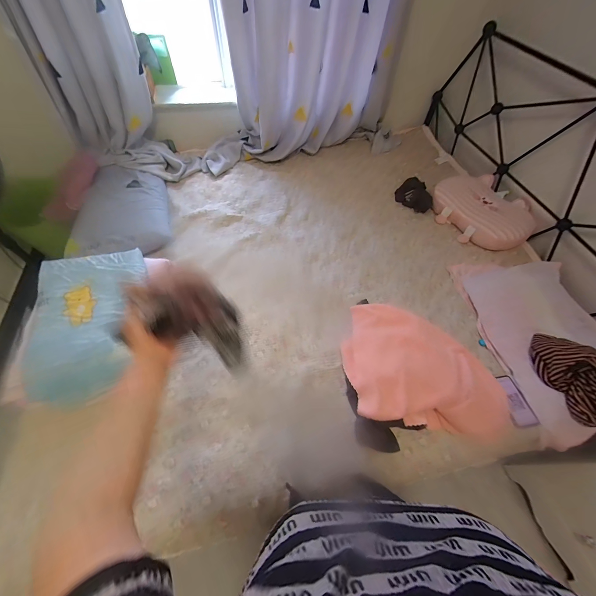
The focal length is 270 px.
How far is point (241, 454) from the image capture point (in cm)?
76.3

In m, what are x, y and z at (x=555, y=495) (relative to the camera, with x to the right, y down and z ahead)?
(0.859, 0.659, 0.888)

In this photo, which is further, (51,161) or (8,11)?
(51,161)

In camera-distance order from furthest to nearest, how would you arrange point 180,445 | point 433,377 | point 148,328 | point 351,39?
1. point 351,39
2. point 433,377
3. point 180,445
4. point 148,328

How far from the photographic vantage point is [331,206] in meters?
1.326

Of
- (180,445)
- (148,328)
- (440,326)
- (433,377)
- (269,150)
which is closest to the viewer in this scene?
(148,328)

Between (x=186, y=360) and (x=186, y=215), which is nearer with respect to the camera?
(x=186, y=360)

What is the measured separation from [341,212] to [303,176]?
0.348 metres

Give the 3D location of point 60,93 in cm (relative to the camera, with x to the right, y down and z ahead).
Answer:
(-96.3, -83.1, 108.1)

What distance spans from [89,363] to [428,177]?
165.0cm

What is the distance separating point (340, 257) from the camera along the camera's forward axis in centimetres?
117.6

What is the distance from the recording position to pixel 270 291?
1080 millimetres

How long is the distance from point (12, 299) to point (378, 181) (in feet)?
6.291

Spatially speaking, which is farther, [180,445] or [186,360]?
[186,360]

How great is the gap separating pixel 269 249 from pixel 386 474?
3.022 ft

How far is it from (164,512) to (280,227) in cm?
107.8

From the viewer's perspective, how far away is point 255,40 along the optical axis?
109.3 cm

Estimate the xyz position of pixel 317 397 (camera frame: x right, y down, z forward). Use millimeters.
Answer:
(63, 321, 857)

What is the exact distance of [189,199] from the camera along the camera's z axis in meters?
1.293

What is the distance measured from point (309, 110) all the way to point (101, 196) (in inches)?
41.13

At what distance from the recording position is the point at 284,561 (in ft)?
0.729

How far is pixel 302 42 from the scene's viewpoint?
1142mm

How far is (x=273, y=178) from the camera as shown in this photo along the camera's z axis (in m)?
1.428
